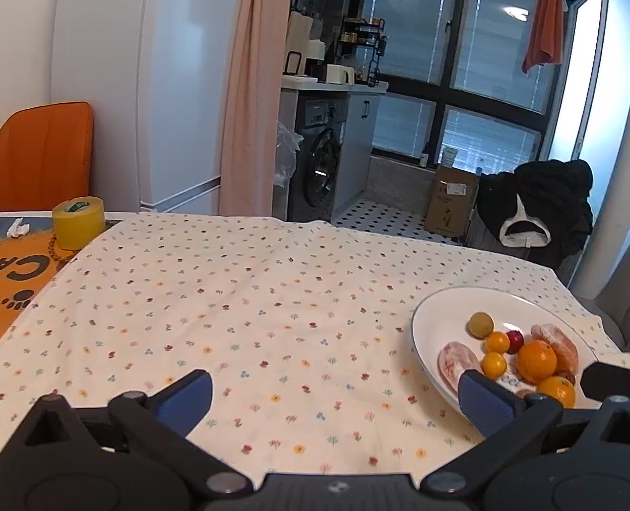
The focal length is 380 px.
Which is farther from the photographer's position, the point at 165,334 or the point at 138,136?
the point at 138,136

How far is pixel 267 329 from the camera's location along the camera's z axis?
0.352 m

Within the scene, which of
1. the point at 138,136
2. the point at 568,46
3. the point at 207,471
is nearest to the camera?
the point at 207,471

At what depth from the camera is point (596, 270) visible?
1073mm

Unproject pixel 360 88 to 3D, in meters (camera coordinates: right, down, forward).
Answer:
(0.264, -1.035, 2.148)

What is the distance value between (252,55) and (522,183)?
1000 mm

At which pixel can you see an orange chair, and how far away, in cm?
(41,154), 88.0 cm

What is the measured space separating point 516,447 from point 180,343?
30.5cm

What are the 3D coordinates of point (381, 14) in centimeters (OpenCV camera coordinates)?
(49.0, -191.9, 249.1)

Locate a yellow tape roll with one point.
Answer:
(79, 222)

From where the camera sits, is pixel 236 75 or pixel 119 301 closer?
pixel 119 301

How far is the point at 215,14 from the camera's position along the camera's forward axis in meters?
0.931

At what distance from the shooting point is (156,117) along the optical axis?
2.927 ft

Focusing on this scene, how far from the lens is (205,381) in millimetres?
124

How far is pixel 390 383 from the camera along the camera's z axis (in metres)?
0.303

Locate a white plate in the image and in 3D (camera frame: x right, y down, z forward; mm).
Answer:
[429, 315], at (110, 57, 346)

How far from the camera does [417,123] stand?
8.890 feet

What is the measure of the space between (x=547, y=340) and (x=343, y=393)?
8.43 inches

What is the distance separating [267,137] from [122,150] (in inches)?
20.97

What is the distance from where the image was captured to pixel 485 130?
8.238 feet
